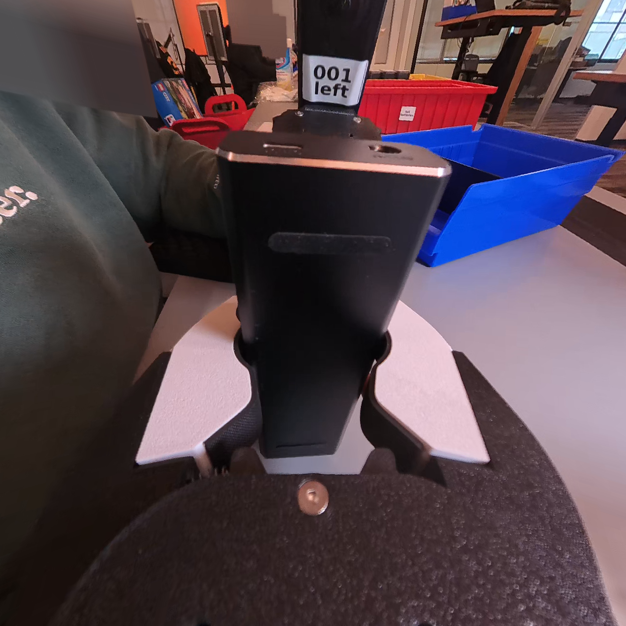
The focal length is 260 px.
A string stretched from point x=367, y=38 to the blue bin at x=508, y=200 would measure 23.7 cm.
For point x=596, y=219 versus the blue bin at x=508, y=200, the deeper object is point x=596, y=219.
Weighing point x=592, y=343 against point x=520, y=29 for camera distance, the nearer is point x=592, y=343.
